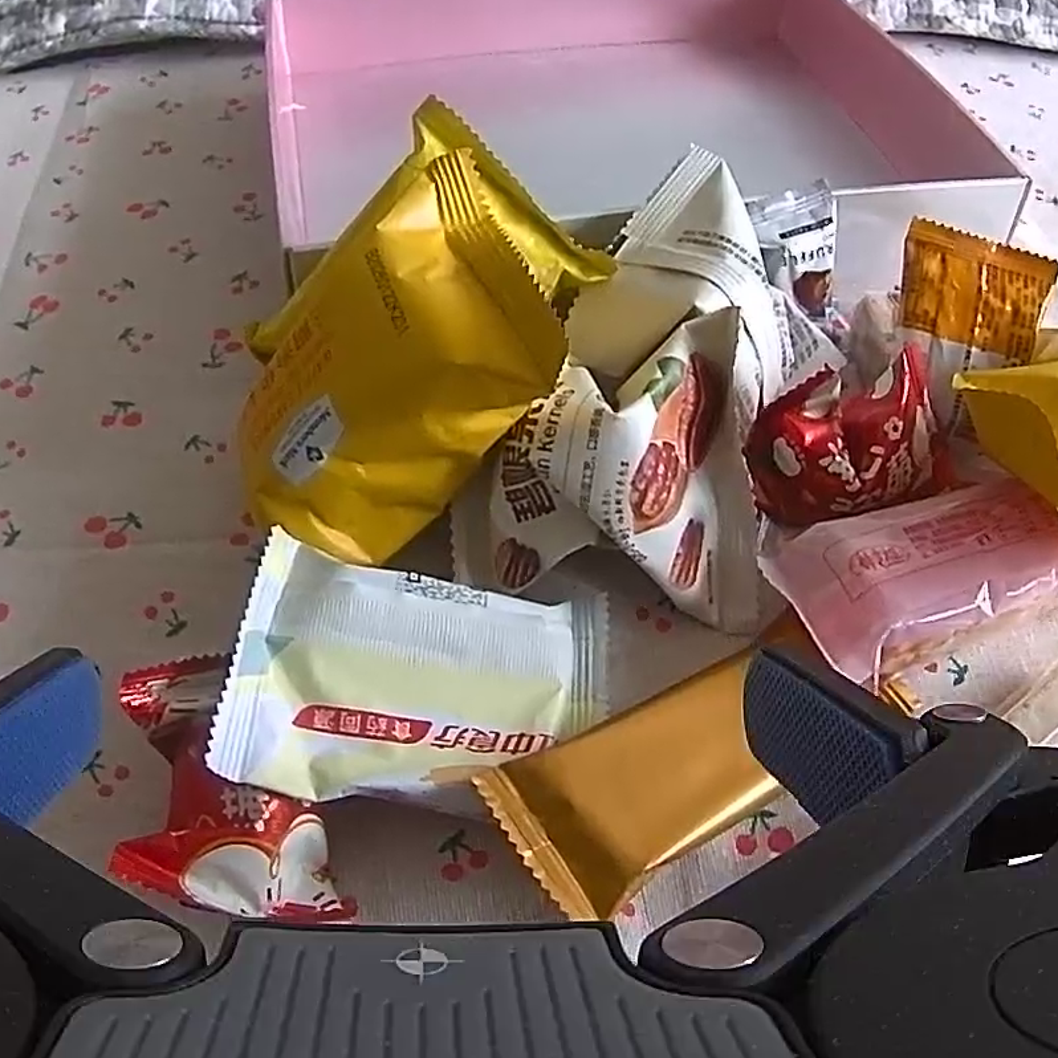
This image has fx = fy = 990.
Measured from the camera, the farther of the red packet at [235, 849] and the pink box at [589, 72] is the pink box.
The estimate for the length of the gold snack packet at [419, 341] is 8.7 cm.
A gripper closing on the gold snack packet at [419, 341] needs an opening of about 5.6 cm.
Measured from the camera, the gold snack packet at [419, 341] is 19.9 cm away.
